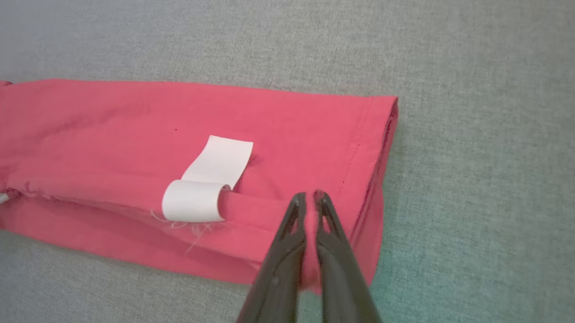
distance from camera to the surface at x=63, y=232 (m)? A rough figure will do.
It's about 0.20 m away.
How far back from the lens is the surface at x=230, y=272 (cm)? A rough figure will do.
About 15 cm.
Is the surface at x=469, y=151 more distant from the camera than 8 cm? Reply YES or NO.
YES
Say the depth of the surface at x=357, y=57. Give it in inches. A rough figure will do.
It's about 7 in away.
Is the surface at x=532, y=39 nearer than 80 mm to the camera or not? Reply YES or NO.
NO
